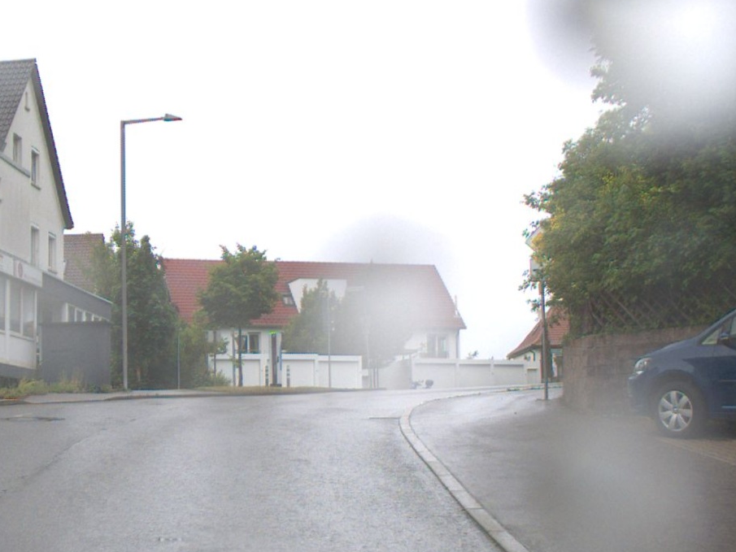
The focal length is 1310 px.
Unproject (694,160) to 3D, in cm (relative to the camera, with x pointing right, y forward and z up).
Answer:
(389, 1637, 132)

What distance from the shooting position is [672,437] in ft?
48.8

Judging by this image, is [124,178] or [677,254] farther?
[124,178]

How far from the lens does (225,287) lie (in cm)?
4305

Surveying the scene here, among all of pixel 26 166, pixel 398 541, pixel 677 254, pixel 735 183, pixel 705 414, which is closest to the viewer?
pixel 398 541

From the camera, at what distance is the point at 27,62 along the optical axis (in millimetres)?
45498

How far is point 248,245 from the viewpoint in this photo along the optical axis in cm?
4409

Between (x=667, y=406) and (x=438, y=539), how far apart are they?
7237mm

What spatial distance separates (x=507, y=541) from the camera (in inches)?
352

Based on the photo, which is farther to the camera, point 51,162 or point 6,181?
point 51,162

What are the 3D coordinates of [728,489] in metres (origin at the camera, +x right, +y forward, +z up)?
(2.86, 10.84, -1.63)

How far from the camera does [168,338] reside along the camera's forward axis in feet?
201

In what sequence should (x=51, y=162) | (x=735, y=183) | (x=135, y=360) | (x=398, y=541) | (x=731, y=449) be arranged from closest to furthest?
1. (x=398, y=541)
2. (x=731, y=449)
3. (x=735, y=183)
4. (x=51, y=162)
5. (x=135, y=360)

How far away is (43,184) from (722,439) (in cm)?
3608

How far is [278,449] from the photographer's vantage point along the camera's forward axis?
1465 cm

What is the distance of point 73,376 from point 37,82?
11.8 m

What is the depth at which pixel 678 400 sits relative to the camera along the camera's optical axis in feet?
50.5

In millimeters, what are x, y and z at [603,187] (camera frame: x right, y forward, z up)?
(3679, 21277, 1320)

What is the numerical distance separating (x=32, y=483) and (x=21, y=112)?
3523 cm

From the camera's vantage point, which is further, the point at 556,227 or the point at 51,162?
the point at 51,162

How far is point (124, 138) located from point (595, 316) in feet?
79.8

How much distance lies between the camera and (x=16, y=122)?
44.1 metres

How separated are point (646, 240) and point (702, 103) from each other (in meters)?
2.27
